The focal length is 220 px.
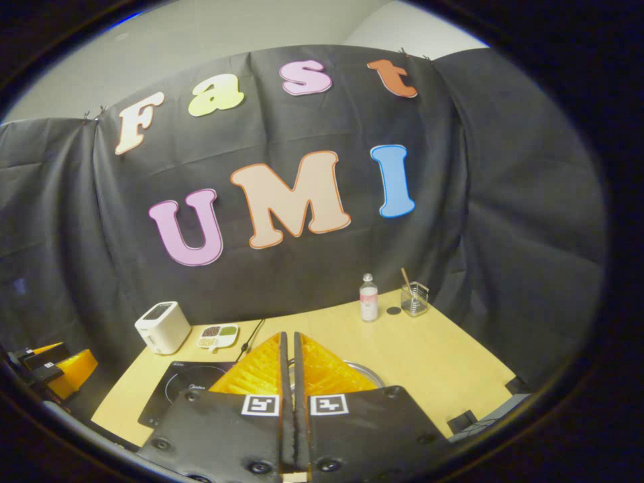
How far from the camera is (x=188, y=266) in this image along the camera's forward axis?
28.15 inches

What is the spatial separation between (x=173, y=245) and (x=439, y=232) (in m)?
1.130

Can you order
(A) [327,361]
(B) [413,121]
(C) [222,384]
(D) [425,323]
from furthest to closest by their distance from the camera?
(B) [413,121]
(D) [425,323]
(A) [327,361]
(C) [222,384]

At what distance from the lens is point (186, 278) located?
2.378 ft

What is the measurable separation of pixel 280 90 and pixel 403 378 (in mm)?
1125

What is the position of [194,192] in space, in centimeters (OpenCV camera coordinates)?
(-44.7, -20.4, 65.3)

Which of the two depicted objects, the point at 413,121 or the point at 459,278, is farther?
the point at 459,278

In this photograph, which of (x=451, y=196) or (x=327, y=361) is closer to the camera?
(x=327, y=361)

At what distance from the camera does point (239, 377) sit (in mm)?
76

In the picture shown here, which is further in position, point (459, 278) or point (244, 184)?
point (459, 278)

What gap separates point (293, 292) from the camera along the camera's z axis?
2.689 ft

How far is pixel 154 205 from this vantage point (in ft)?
2.088

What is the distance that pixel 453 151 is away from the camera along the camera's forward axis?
792 millimetres

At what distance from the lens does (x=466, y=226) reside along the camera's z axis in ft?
2.899

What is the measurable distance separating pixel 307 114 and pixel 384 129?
12.01 inches

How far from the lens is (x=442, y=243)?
0.893 metres

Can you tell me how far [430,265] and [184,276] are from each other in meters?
1.070

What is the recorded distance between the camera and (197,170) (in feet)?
2.101

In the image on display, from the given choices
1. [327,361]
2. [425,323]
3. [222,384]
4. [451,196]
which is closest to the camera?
[222,384]

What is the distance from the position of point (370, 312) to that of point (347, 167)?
587 mm

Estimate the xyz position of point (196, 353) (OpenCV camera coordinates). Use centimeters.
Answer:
(-44.3, 47.3, 58.6)

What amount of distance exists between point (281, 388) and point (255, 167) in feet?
2.412

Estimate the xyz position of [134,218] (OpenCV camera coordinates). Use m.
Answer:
(-0.759, -0.118, 0.628)
